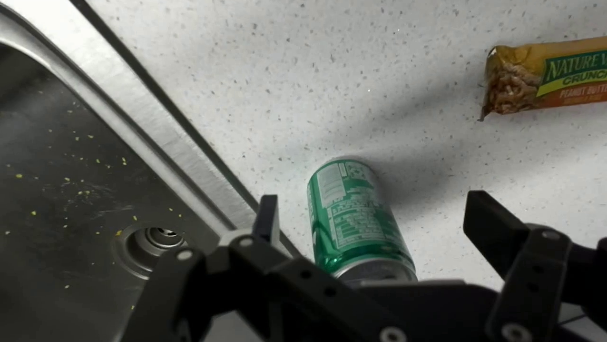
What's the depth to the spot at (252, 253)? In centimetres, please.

11.1 cm.

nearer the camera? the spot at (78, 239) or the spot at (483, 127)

The spot at (483, 127).

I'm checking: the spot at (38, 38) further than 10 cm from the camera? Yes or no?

Yes.

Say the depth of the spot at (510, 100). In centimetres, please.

23.3 cm.

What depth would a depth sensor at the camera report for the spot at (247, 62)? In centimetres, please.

22.9 cm.

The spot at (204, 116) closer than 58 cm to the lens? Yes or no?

Yes.

